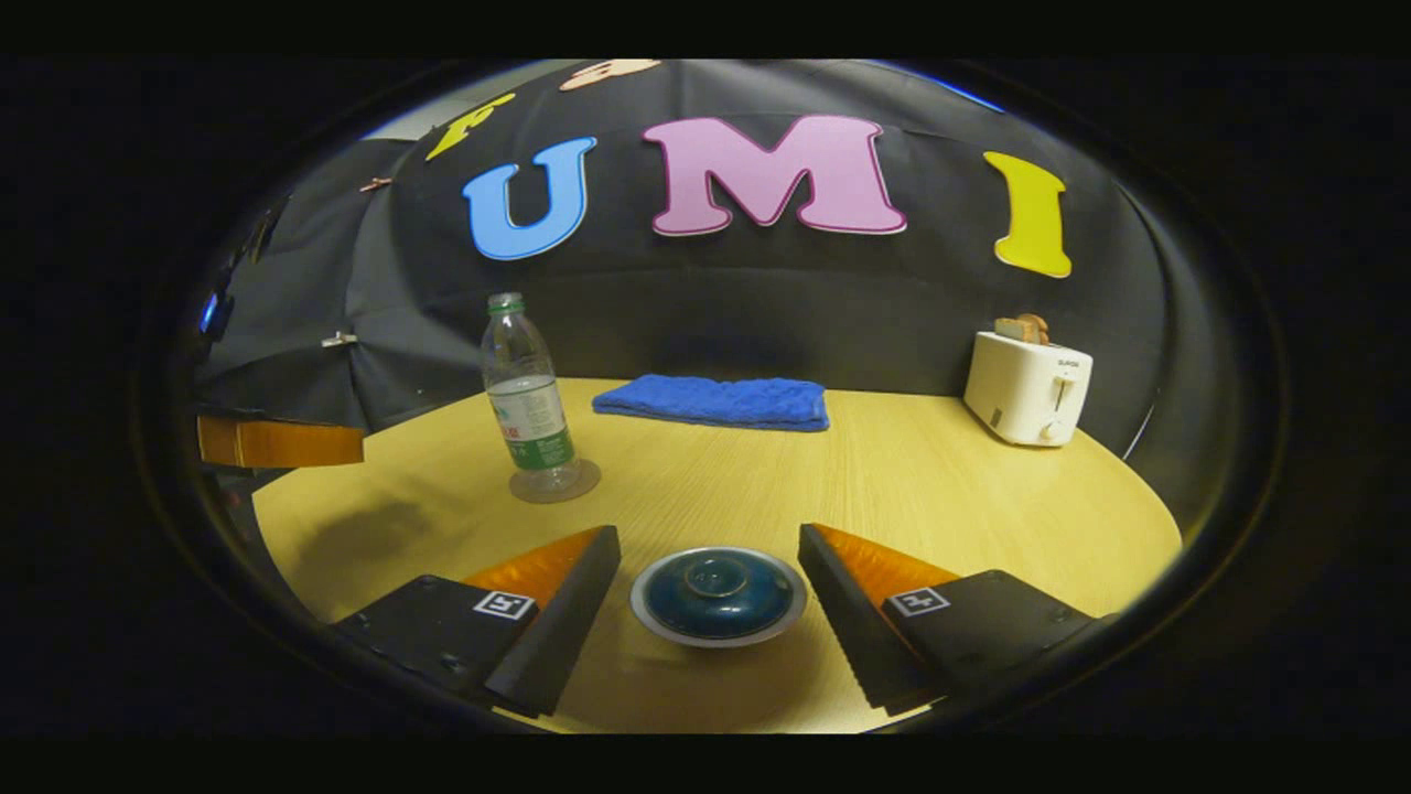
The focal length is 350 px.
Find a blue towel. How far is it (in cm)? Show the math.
Position in the image: (714, 400)
Edges: (599, 395), (826, 406)
Size in pixels = √((826 - 599)² + (406 - 395)²) = 227 px
Actual size ≈ 33.7 cm
Distance = focal length · actual size / size in pixels = 350 · 33.7 / 227 = 52.0 cm
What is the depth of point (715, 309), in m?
0.565
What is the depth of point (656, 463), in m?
0.367
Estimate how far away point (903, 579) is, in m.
0.089
